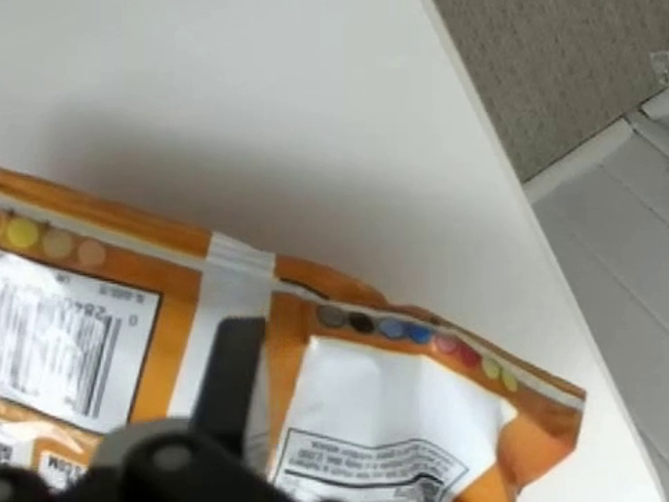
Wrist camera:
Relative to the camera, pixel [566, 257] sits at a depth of 110.1 cm.
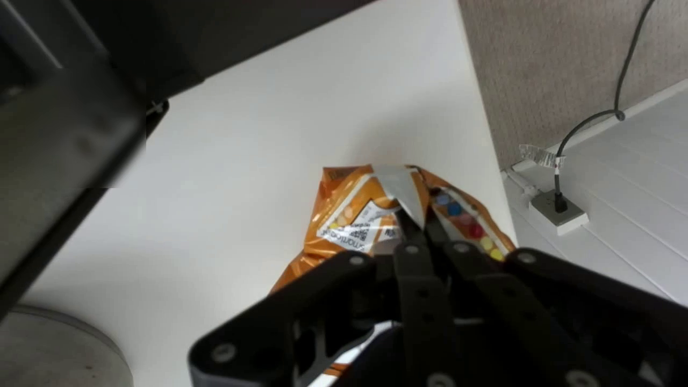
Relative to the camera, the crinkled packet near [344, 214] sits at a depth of 17.7 cm.
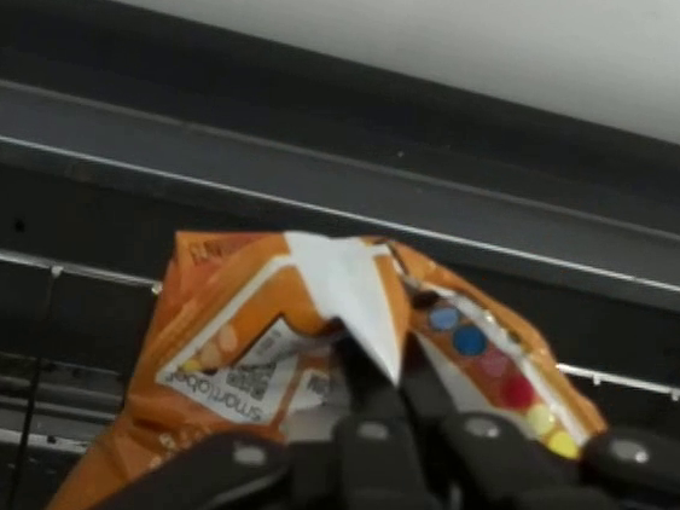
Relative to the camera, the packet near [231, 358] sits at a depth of 15.9 cm.
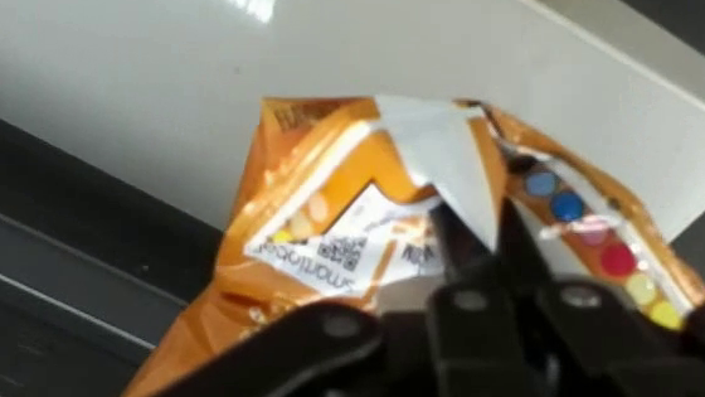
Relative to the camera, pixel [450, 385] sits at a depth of 10.2 cm.
